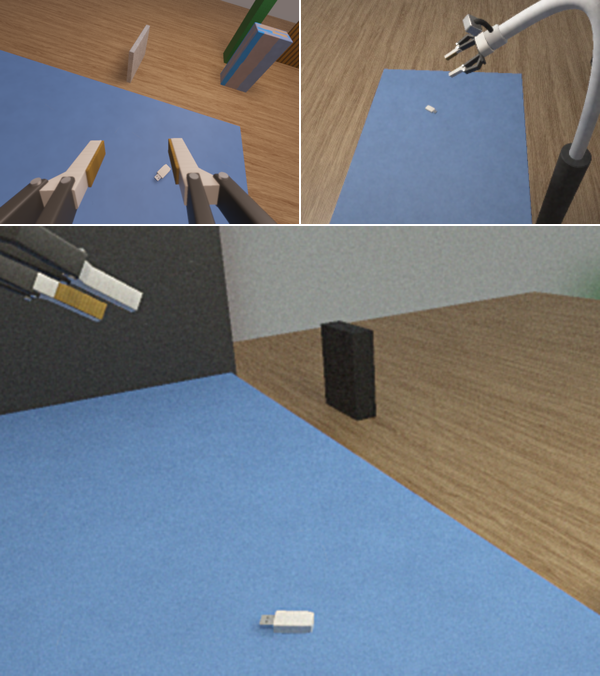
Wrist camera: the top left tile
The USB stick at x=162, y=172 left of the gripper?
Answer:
No
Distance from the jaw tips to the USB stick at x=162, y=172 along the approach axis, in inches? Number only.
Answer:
7.6
